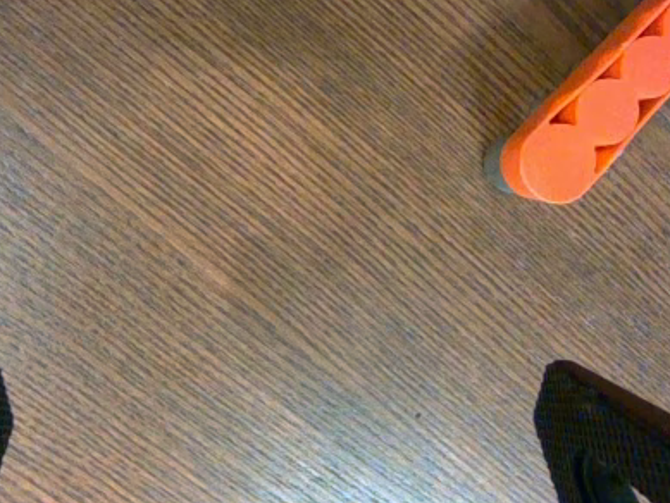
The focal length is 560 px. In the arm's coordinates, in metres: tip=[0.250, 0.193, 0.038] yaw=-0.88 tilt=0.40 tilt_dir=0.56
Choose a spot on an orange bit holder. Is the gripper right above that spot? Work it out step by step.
Orange bit holder: pixel (545, 166)
Going straight down, the gripper lands at: (263, 313)
Offset right in the picture ≈ 0.063 m
Offset up in the picture ≈ 0.039 m
Picture right, in the arm's axes = (cos(yaw), sin(yaw)) = (cos(-0.88), sin(-0.88)) = (0.637, -0.771)
Picture up, in the arm's axes = (-sin(yaw), cos(yaw)) = (0.771, 0.637)
Move = offset right × picture right + offset up × picture up = 0.063 × (0.637, -0.771) + 0.039 × (0.771, 0.637) = (0.070, -0.024) m
New position = tip + move = (0.250, 0.193) + (0.070, -0.024) = (0.320, 0.169) m
Distance to move = √(0.070² + (-0.024)²) = 0.074 m
Lined up (within 0.02 m)? 0.074 ≥ 0.02, so no
